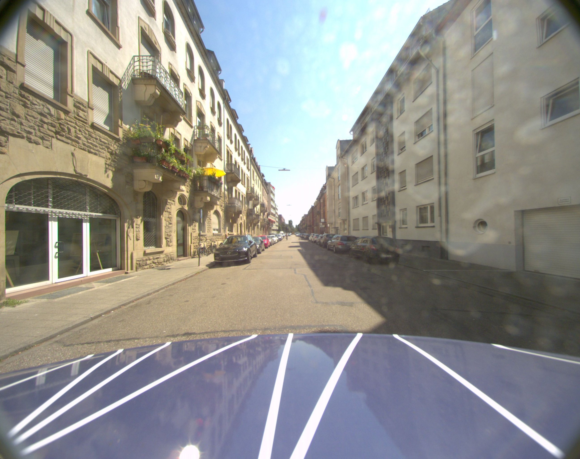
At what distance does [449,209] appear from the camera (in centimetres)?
1073

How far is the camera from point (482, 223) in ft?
29.8

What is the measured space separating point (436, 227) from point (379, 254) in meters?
4.34

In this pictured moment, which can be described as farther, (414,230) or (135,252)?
(414,230)

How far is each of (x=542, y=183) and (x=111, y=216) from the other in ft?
51.0

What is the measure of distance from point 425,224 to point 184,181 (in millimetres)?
14863

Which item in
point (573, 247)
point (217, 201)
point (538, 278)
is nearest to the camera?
point (573, 247)

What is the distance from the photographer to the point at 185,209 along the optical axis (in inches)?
509

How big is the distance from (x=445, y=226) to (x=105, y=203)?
16.1 m

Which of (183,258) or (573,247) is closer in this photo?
(573,247)

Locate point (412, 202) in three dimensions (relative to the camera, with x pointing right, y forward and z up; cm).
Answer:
(829, 1393, 203)

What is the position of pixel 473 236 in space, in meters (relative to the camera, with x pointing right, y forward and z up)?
(8.40, 9.39, -0.21)

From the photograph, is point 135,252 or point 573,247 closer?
point 573,247

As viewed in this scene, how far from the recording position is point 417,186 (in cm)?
1330

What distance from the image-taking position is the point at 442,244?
36.9 feet

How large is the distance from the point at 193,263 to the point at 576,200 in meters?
15.8

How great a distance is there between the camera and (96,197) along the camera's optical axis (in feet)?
27.3

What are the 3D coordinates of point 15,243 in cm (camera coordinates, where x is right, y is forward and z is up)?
(-757, 559, -33)

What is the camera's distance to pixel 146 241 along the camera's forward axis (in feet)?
31.5

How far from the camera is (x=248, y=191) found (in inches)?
1293

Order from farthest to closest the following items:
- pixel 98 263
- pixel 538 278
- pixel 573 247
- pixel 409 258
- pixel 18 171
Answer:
pixel 409 258 → pixel 98 263 → pixel 538 278 → pixel 573 247 → pixel 18 171

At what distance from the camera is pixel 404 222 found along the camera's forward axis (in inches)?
608

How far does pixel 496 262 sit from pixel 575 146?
14.6ft
